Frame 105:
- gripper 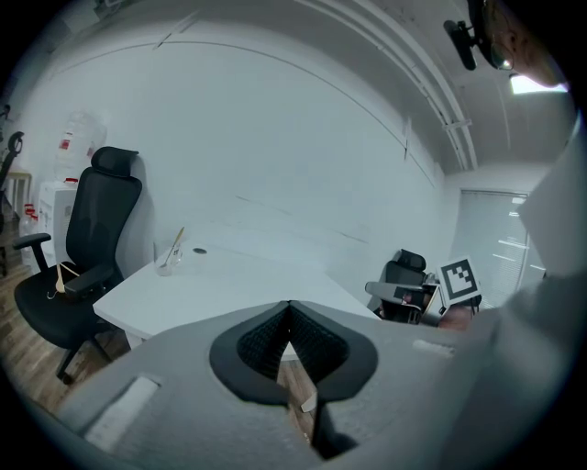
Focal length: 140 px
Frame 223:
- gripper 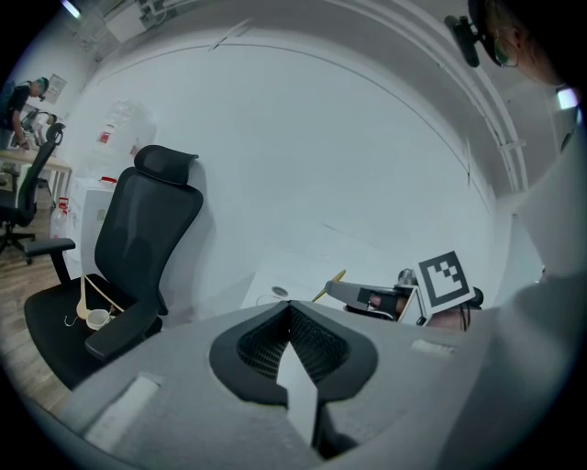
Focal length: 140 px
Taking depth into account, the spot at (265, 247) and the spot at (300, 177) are 351mm apart.
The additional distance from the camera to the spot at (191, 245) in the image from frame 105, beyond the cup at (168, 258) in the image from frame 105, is 272mm.
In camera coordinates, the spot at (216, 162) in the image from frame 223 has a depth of 562mm.
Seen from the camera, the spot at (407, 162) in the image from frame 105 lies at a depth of 1091mm.
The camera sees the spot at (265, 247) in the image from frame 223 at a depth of 608mm.
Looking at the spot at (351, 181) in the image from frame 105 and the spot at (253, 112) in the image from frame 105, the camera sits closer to the spot at (253, 112) in the image from frame 105.
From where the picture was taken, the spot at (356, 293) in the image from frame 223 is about 168mm away.
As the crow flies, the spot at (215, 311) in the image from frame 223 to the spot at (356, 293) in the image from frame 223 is 732mm.
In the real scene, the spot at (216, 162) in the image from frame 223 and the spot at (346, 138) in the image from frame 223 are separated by 646mm, point to point.
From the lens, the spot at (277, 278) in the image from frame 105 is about 618mm away.
